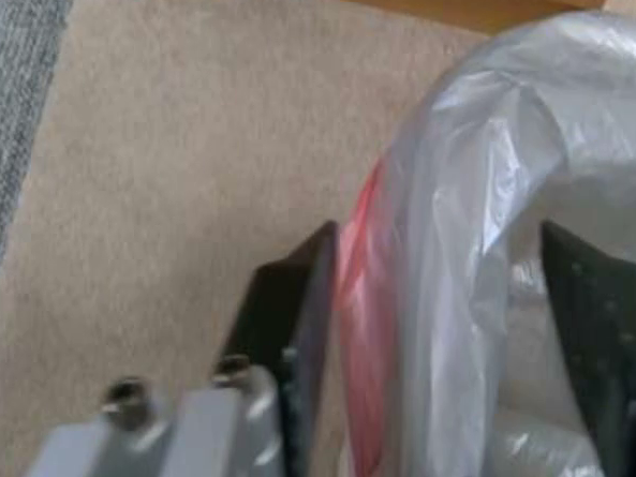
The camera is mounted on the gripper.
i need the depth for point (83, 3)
17.3 inches

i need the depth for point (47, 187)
15.2 inches

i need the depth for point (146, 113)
16.2 inches

